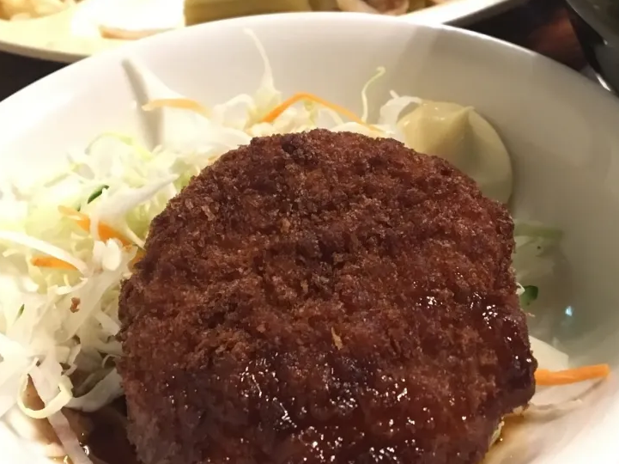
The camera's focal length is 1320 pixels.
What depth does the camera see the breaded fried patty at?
9.5 inches
